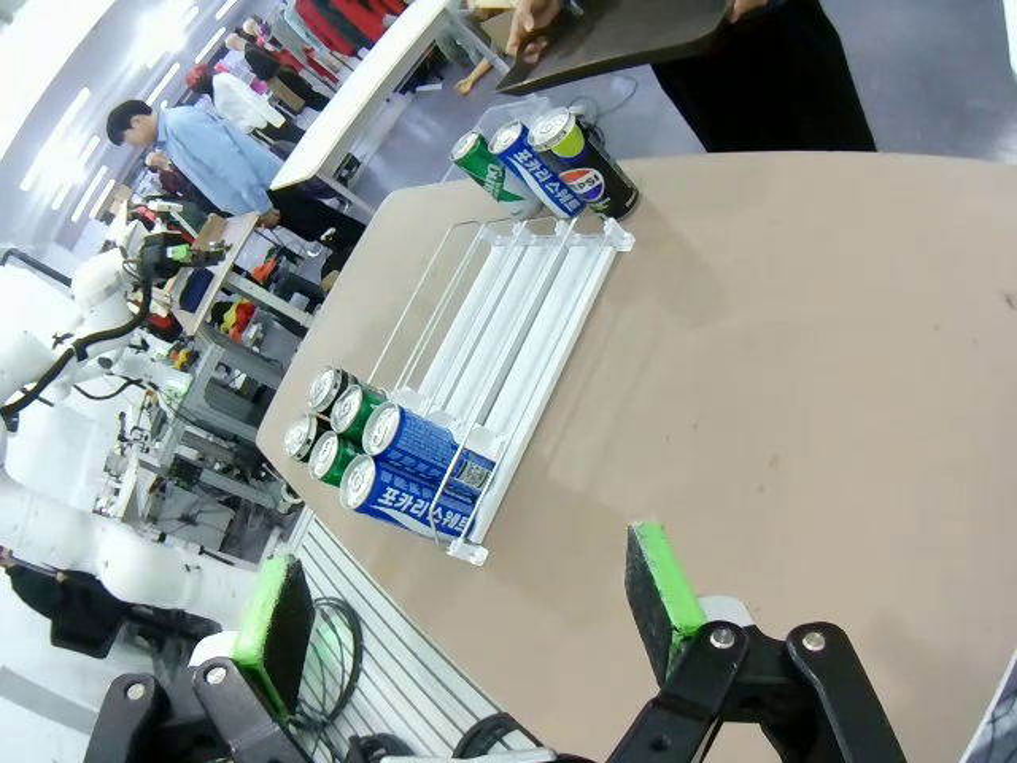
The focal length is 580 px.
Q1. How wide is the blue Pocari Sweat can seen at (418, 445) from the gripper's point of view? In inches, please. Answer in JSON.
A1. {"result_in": 2.0}

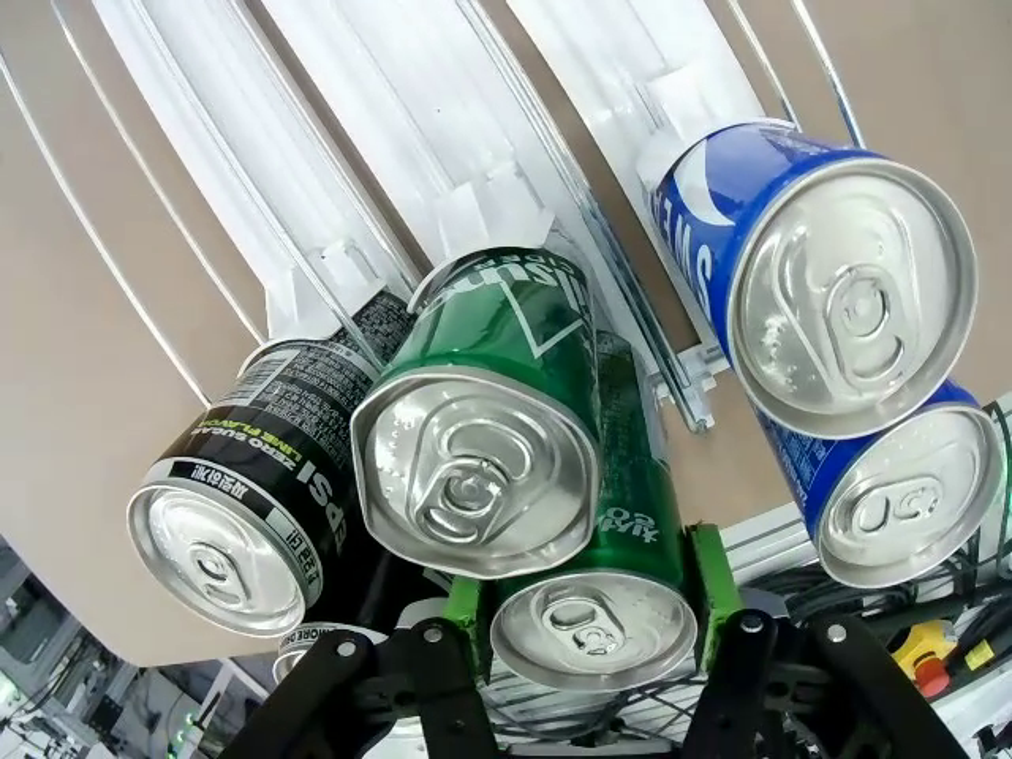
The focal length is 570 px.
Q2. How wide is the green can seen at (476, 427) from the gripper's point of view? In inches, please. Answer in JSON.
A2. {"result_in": 1.8}

